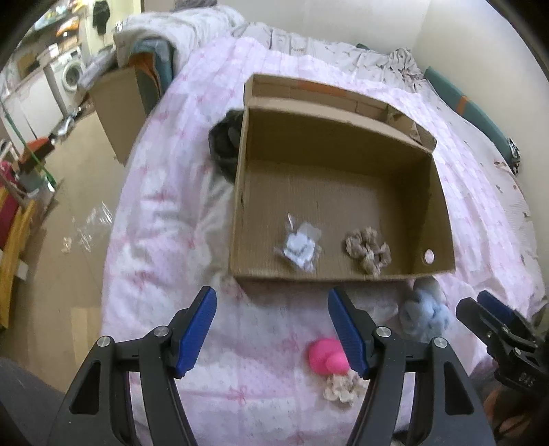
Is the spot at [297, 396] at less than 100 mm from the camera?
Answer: no
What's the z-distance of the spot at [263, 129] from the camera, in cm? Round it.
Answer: The spot at [263, 129] sits about 24 cm away.
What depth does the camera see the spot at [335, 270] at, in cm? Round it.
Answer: 27 cm from the camera.
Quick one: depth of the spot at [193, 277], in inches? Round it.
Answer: It's 9 in away.
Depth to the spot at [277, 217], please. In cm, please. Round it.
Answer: Maybe 28 cm.
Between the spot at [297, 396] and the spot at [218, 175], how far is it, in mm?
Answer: That's roughly 321 mm.
